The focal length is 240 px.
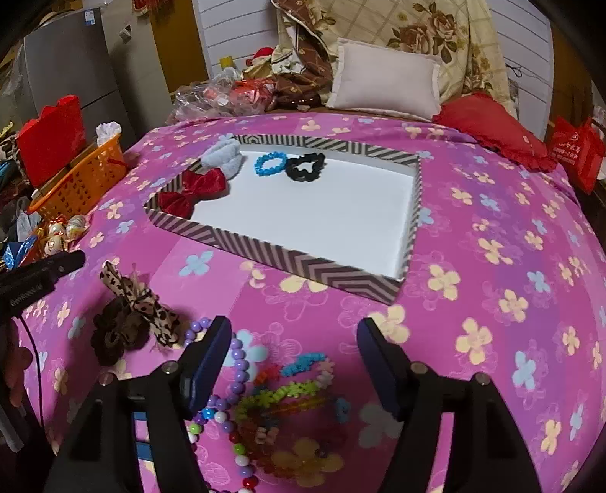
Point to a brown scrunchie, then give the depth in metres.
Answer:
(115, 335), 0.151 metres

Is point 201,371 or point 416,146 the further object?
point 416,146

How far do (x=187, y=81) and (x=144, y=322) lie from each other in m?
1.402

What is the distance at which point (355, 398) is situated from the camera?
0.135 m

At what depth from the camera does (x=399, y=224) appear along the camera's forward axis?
247 millimetres

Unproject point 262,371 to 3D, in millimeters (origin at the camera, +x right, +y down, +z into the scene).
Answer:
(-28, 89, 149)

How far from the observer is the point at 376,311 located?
0.593 feet

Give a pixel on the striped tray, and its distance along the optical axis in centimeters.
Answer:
(287, 258), 19.5 centimeters

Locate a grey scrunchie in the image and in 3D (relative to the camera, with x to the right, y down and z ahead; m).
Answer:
(226,157), at (-0.116, -0.139, 0.329)

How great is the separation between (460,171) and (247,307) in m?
0.407

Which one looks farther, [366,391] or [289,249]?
[289,249]

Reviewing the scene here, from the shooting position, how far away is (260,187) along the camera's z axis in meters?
0.321

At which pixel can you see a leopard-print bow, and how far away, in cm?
(142, 301), 15.2 cm

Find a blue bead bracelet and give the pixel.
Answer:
(270, 165)

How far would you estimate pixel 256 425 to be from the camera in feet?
0.386

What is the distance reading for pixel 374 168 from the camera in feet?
1.084

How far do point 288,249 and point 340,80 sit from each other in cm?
82.9

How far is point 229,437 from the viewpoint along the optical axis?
0.113 meters

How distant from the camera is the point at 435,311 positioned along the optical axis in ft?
0.568

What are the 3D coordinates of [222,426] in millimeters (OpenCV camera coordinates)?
(-54, 124, 119)

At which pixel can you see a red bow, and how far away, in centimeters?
(195, 189), 30.7 centimeters

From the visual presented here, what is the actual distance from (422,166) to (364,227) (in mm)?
203
